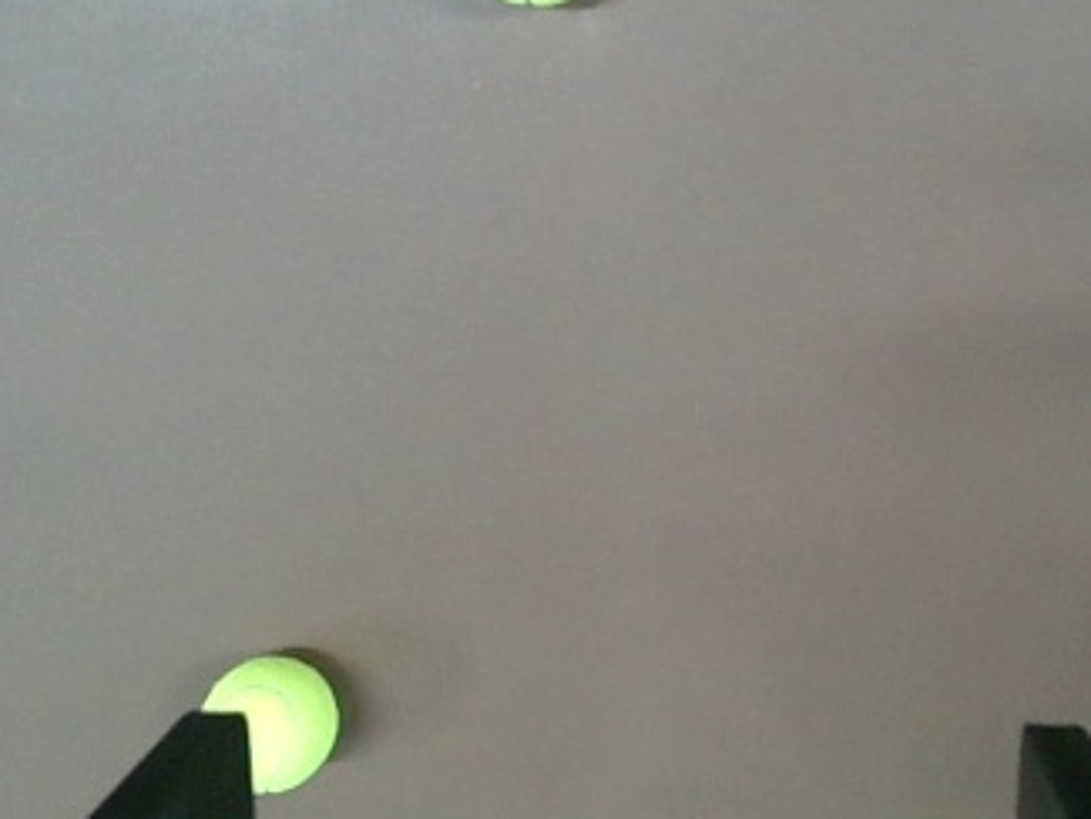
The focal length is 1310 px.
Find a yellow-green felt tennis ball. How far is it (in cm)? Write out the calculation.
Location: (280, 693)
Edge pixels: (248, 663), (313, 773)
Size in the image = sqrt((313 - 248)**2 + (773 - 663)**2) = 128 px
Physical size ~ 6.4 cm
Distance from the camera = focal length * physical size / size in the image = 1310 * 6.4 / 128 = 65.5 cm
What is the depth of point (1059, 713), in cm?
68.3
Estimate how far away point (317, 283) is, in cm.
64.1
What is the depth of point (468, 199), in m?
0.629
